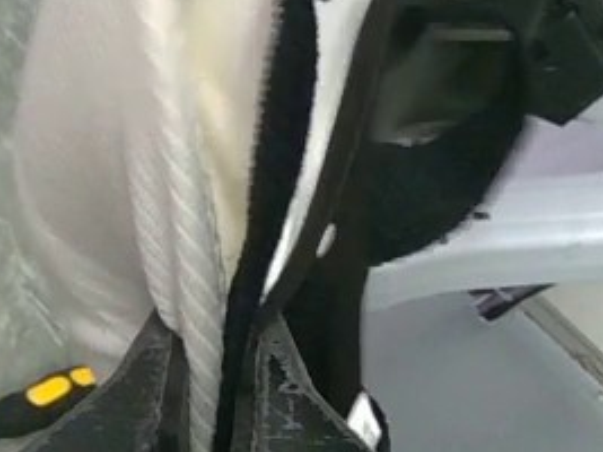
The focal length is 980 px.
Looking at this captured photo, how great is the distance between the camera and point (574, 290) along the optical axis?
1.100 meters

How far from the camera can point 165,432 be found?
3.68 inches

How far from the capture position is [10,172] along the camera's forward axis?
0.575m

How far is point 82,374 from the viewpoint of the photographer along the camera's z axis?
50.2 cm

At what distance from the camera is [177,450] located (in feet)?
0.291
